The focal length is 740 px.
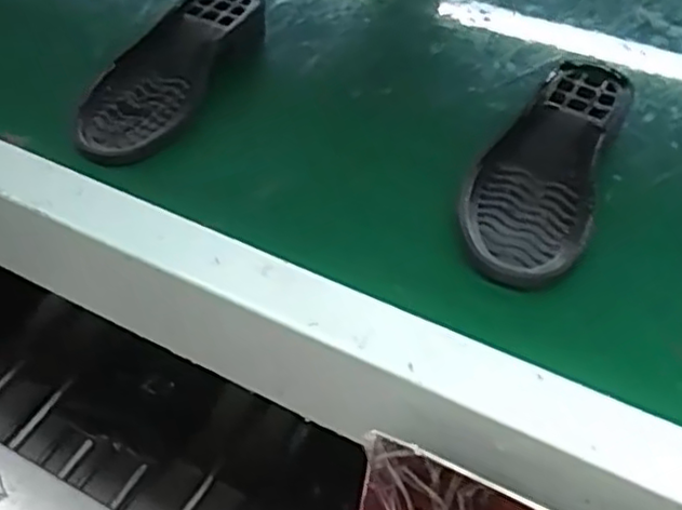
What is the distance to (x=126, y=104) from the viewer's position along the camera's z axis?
1.692ft

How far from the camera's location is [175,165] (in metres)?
0.498

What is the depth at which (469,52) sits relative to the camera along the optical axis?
1.950ft

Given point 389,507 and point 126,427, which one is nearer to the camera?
point 389,507

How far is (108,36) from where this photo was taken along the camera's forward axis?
0.653 metres

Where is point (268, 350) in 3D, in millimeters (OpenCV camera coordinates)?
(-39, 51, 394)

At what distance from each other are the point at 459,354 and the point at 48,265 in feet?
0.875

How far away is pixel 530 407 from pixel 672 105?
0.309 metres

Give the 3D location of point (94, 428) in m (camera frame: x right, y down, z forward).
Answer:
(-0.250, 0.176, 0.735)

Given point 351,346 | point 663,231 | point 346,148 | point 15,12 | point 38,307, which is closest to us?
point 351,346

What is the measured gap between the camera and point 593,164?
0.494 meters

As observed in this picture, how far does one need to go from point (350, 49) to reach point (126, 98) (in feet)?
0.619

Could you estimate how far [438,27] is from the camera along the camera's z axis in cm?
60.5

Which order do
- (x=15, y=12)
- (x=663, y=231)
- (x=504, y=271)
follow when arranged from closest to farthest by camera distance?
(x=504, y=271), (x=663, y=231), (x=15, y=12)

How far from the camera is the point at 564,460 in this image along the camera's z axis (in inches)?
13.70

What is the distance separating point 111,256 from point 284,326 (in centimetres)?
11.2

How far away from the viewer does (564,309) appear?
1.377ft

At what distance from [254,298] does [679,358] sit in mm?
224

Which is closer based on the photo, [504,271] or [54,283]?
[504,271]

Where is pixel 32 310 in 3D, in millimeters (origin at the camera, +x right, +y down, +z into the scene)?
(-383, 69, 898)

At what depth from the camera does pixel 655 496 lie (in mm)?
336

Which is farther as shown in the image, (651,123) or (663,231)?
(651,123)

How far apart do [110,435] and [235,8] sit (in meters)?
0.436
